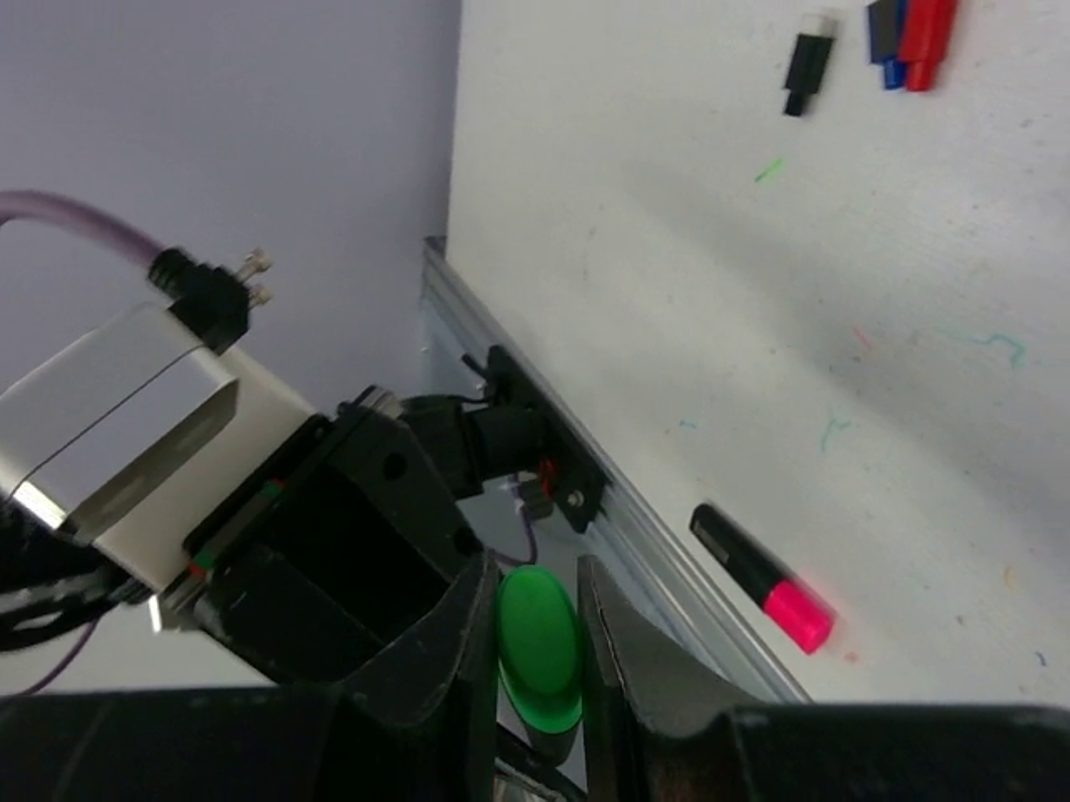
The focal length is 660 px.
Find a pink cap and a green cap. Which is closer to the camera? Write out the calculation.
Pink cap: pixel (796, 614), depth ≈ 35.3 cm
Green cap: pixel (537, 614), depth ≈ 12.6 cm
Comparison: 12.6 < 35.3
Closer: green cap
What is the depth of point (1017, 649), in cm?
26.8
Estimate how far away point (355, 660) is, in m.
0.170
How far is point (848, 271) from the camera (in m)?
0.301
